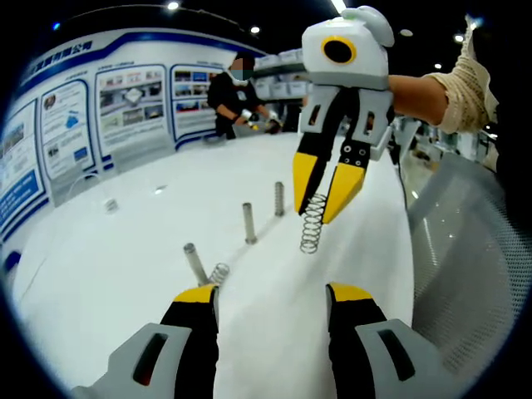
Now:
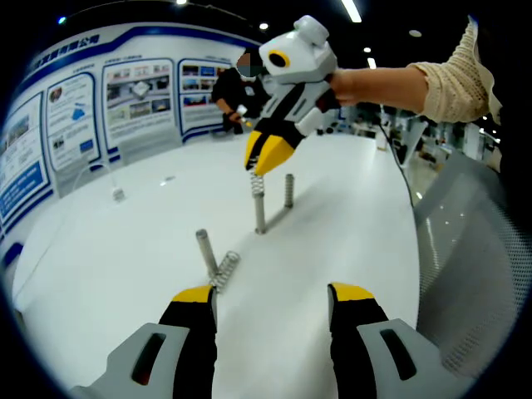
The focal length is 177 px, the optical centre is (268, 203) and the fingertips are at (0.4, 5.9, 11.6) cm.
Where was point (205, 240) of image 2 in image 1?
[193, 254]
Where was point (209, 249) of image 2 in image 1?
[198, 262]
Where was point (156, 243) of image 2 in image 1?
[148, 255]
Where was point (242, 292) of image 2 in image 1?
[232, 302]
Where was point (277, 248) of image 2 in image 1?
[268, 257]
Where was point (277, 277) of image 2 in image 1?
[267, 287]
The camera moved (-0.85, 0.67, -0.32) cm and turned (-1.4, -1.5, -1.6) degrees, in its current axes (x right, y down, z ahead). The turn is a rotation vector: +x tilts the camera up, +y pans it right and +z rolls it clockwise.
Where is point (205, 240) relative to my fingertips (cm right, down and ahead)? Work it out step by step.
In image 1: (193, 254)
Lens distortion: small
With the camera's turn undone = (193, 254) rotated by (1.4, 1.5, 1.6) degrees = (198, 247)
Shift in x = 198 - 205 = -7 px, too small to triangulate
Estimated depth ~ 14.9 cm
Right of the camera ~ -5.7 cm
Down from the camera ~ 3.3 cm
Offset = (right, down, depth) - fingertips = (-5.7, 3.3, 14.9) - (0.4, 5.9, 11.6) = (-6.1, -2.6, 3.3) cm
Between the fingers? no
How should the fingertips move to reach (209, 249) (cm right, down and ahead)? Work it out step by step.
In image 1: (198, 262)
Lens distortion: small
With the camera's turn undone = (198, 262) rotated by (1.4, 1.5, 1.6) degrees = (202, 255)
Shift in x = 202 - 209 = -7 px, too small to triangulate
Estimated depth ~ 15.7 cm
Right of the camera ~ -5.6 cm
Down from the camera ~ 4.4 cm
Offset = (right, down, depth) - fingertips = (-5.6, 4.4, 15.7) - (0.4, 5.9, 11.6) = (-6.0, -1.5, 4.1) cm
Between the fingers? no
